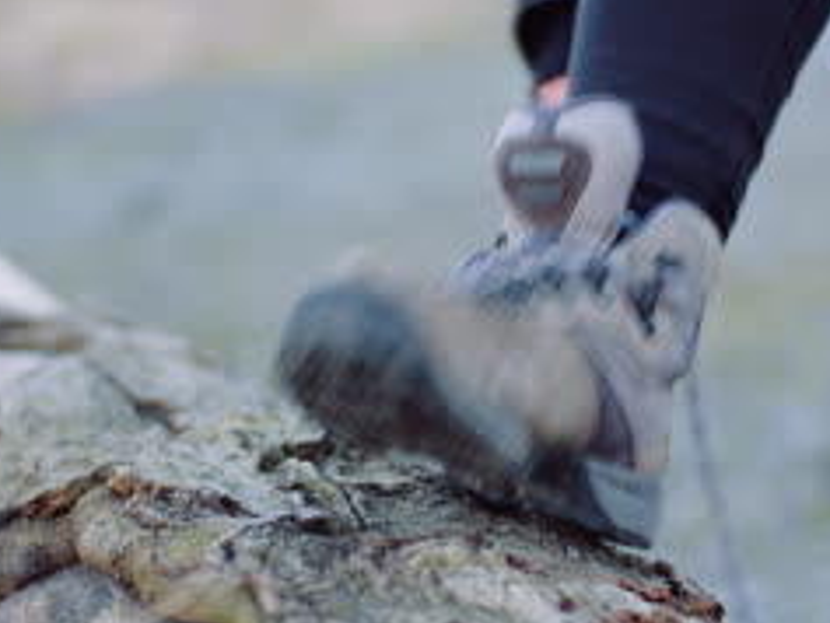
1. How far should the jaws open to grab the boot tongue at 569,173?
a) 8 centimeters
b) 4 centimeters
a
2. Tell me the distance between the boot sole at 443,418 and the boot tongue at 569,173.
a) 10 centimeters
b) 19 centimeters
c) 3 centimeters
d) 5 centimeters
b
